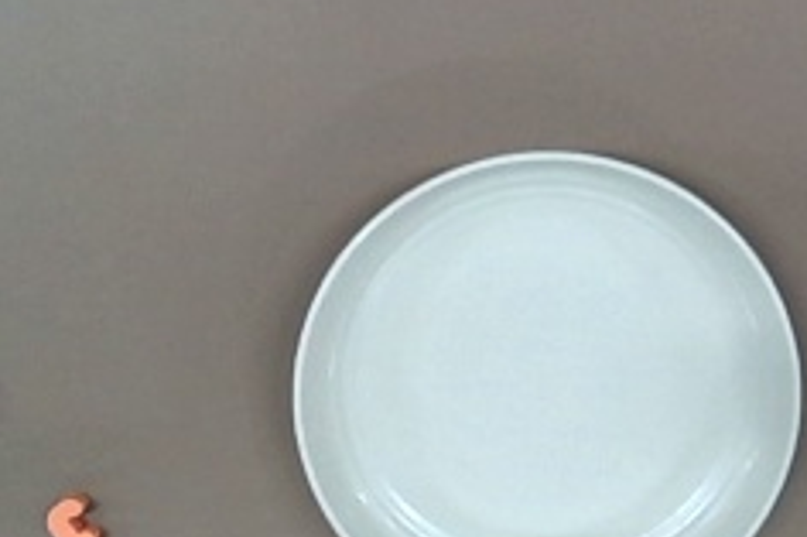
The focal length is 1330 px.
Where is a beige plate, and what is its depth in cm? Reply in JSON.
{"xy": [548, 395], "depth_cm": 53.8}
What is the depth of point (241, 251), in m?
0.529
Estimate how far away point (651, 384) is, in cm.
53.7
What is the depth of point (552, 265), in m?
0.528
